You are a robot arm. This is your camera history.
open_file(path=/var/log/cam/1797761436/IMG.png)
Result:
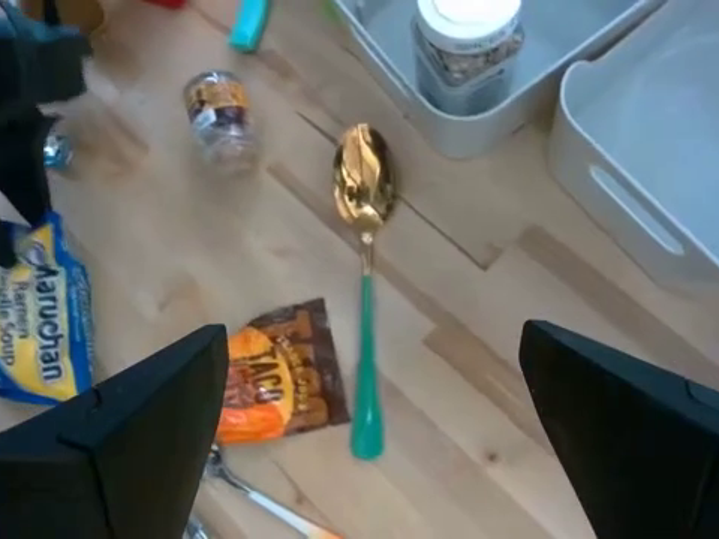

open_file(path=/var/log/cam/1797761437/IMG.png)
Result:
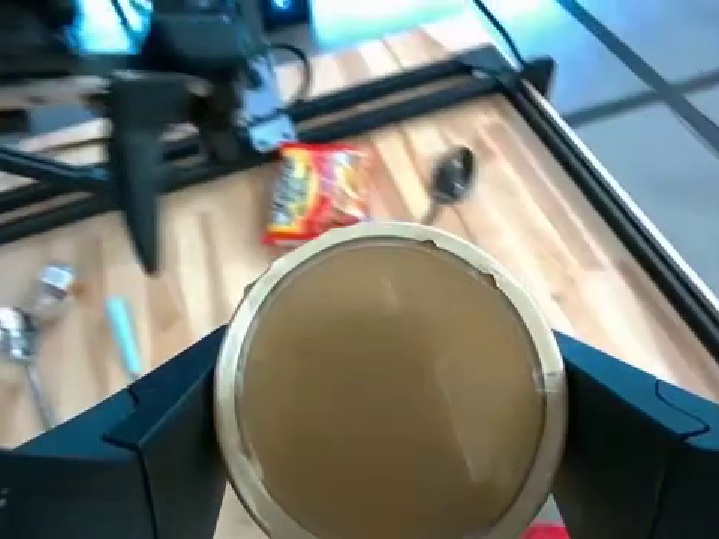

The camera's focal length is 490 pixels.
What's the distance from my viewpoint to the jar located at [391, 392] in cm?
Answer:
around 8.1 centimeters
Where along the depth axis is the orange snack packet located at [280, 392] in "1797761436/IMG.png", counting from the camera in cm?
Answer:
around 30.5 centimeters
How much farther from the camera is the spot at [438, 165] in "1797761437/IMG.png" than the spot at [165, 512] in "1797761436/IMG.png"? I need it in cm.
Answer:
49.1 centimeters
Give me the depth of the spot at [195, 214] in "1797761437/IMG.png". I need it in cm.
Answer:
around 57.7 centimeters
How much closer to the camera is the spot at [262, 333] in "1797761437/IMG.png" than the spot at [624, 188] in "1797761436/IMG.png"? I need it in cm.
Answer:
15.0 centimeters
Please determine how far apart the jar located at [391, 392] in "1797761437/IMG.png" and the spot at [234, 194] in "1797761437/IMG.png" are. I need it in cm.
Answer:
around 54.5 centimeters
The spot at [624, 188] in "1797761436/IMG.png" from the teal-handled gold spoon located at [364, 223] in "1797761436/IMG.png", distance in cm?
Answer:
around 14.2 centimeters
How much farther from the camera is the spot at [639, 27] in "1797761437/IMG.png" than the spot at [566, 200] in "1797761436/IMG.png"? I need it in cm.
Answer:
177.3 centimeters
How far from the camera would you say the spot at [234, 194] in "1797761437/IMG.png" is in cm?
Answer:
around 59.0 centimeters
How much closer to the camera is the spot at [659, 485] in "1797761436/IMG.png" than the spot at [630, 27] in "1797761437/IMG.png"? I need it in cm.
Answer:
200.5 centimeters
